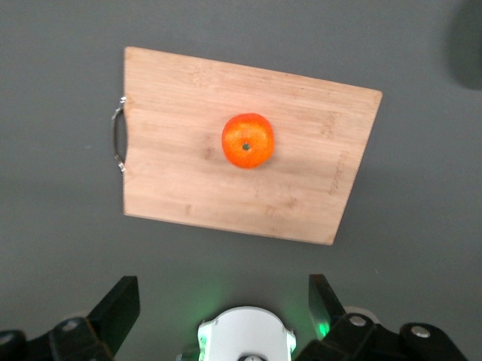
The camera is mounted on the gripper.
Is it an upward or downward move in the gripper's image to point at the cutting board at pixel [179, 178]?
Answer:
up
How far away is the orange from the hand's fingertips?
Answer:
21.3 cm
Depth estimate for the cutting board, please.
Answer:
42.3 cm
The cutting board sits on which side of the fingers, left or right?
Answer:
left
